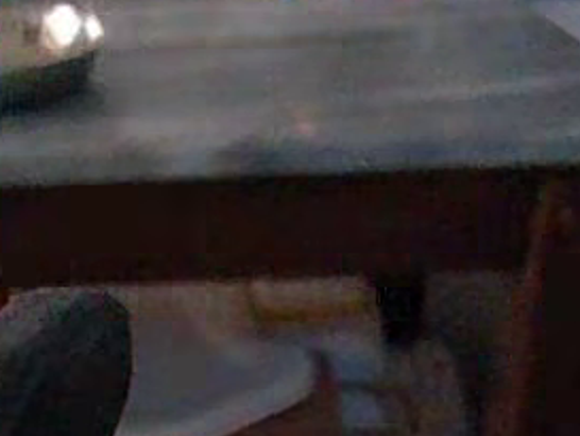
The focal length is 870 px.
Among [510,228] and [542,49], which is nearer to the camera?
[510,228]

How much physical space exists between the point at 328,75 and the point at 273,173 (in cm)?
11.2

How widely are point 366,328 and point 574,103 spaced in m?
0.54

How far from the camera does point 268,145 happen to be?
0.40 m

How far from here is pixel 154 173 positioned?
0.39m

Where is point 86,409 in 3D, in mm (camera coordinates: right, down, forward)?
(-20, 19, 86)

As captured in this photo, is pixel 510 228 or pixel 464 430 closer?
pixel 510 228

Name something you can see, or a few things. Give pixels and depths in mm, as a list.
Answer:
- dark grey counter (302, 96): 452 mm

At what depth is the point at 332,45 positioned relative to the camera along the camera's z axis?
544 mm

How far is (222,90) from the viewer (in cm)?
46.6

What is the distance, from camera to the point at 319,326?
94.0 centimetres

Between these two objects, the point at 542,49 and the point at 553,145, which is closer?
the point at 553,145

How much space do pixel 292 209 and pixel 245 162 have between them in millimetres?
35

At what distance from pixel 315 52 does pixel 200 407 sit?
42.4 centimetres

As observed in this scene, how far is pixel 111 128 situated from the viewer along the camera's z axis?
0.42 meters

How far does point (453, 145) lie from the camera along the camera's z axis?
0.40 m

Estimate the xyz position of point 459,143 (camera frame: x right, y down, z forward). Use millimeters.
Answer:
(77, -34, 394)

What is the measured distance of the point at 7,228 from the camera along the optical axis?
409 millimetres
